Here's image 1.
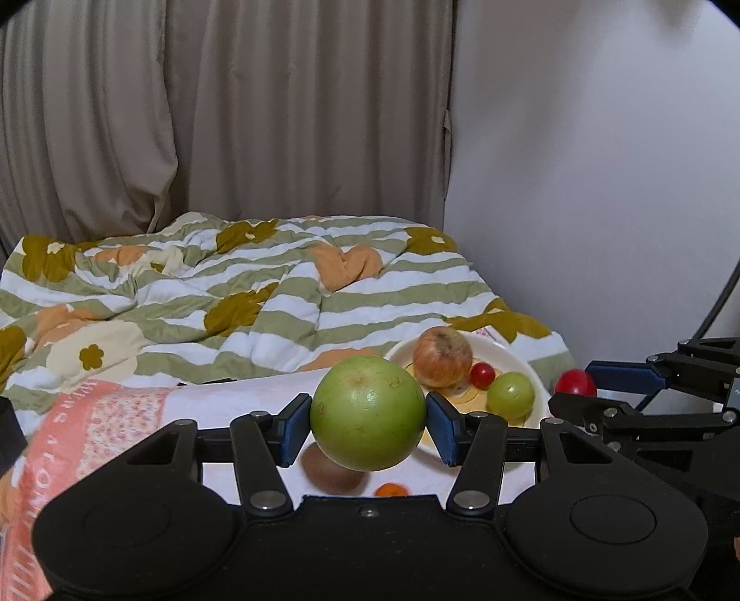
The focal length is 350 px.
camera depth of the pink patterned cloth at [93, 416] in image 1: 31.7 centimetres.
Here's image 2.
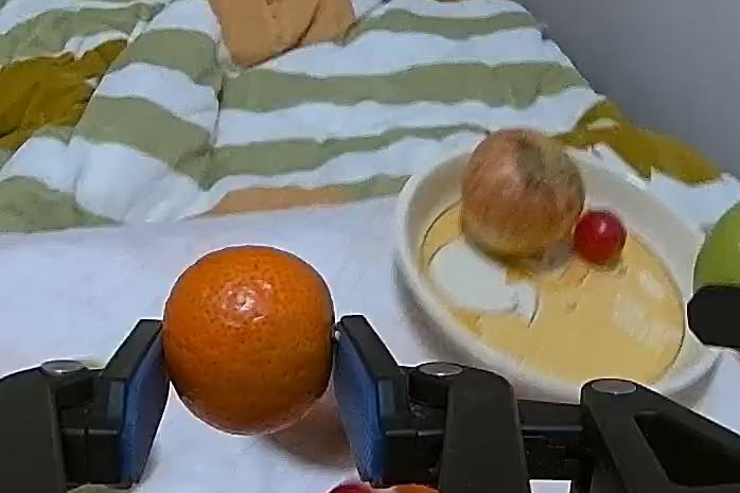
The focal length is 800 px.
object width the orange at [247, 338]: 3.1 centimetres.
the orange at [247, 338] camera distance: 13.4 centimetres.
